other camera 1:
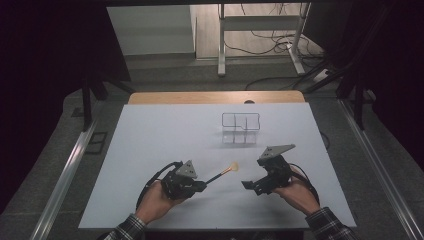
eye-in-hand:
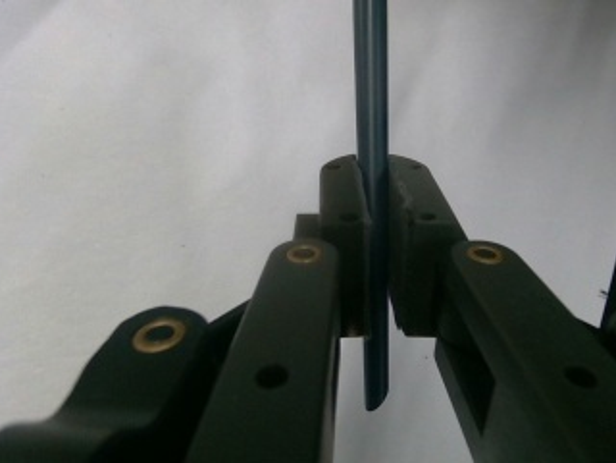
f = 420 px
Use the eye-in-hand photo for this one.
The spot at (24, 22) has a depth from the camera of 19.8 centimetres.
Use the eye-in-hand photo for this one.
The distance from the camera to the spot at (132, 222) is 16.8 centimetres.
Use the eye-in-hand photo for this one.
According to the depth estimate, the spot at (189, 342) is 6.3 centimetres from the camera.
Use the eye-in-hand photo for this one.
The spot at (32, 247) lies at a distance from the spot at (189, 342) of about 13.2 centimetres.
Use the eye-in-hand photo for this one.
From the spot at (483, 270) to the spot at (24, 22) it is 22.6 centimetres.
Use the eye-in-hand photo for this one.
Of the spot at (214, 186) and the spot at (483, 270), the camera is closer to the spot at (483, 270).
